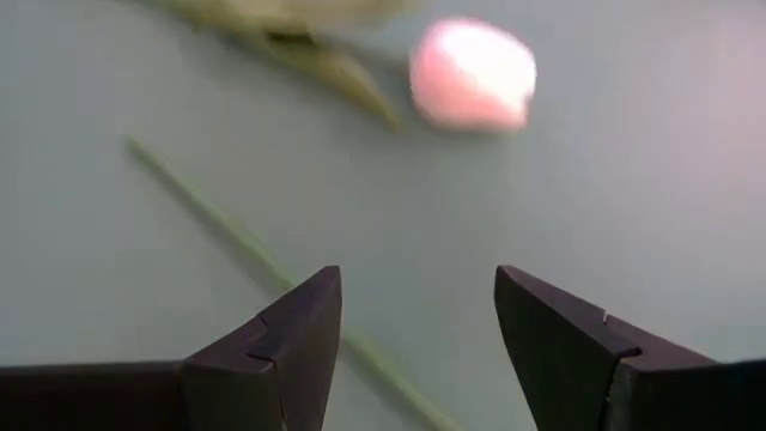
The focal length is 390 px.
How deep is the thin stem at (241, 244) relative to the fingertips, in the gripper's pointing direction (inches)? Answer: 1.3 inches.
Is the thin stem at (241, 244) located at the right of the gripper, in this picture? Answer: No.
